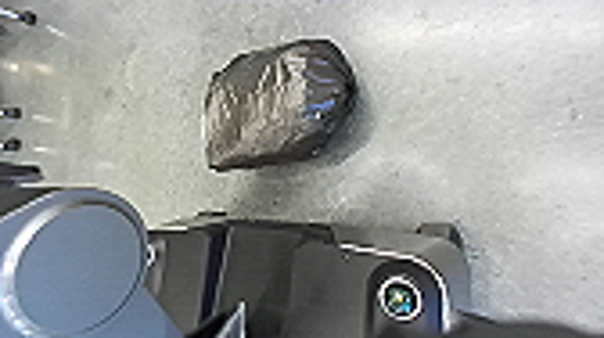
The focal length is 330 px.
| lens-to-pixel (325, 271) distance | 48.8 centimetres |
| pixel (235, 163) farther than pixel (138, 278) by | 42.3 centimetres |
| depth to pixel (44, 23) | 165.1 centimetres |
